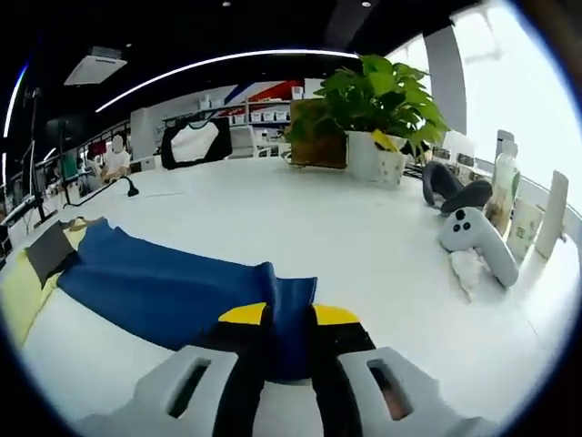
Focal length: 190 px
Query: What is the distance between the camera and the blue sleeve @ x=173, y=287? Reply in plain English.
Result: About 0.130 meters.
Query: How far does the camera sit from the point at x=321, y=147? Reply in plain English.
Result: 0.631 meters or so.
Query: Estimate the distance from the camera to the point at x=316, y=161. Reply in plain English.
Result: Maybe 0.658 meters.
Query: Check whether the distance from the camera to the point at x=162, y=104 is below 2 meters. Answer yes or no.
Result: no
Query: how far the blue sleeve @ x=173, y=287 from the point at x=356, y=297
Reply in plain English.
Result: Roughly 0.147 meters in a straight line.
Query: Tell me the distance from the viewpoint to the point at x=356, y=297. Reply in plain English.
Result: I'd estimate 0.130 meters.
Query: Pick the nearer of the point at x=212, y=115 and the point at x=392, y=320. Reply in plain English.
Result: the point at x=392, y=320
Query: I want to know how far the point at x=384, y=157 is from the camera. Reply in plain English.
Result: The depth is 0.397 meters.
